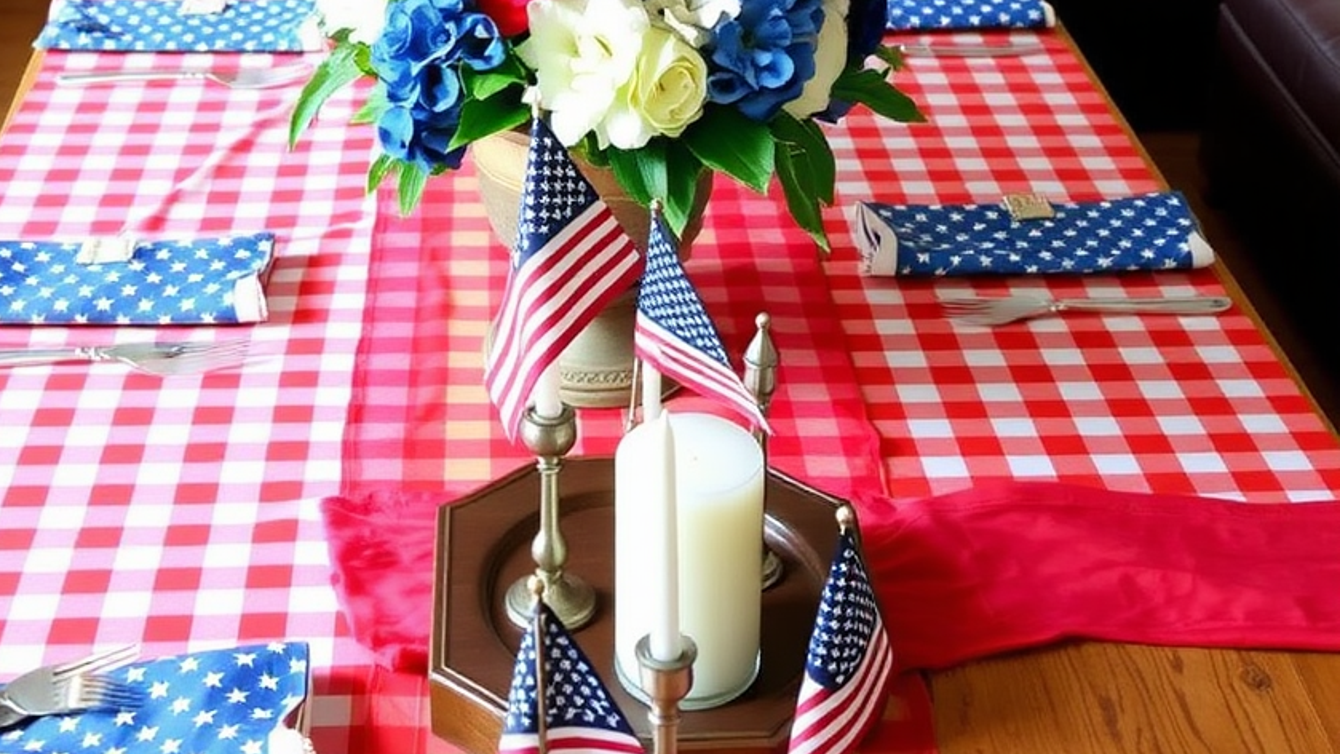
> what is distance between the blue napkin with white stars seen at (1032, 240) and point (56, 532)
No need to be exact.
The distance is about 0.7 meters.
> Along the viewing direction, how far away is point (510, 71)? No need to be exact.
That's 1.8 meters.
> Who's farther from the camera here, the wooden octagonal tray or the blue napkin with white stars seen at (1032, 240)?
The blue napkin with white stars, I'd say.
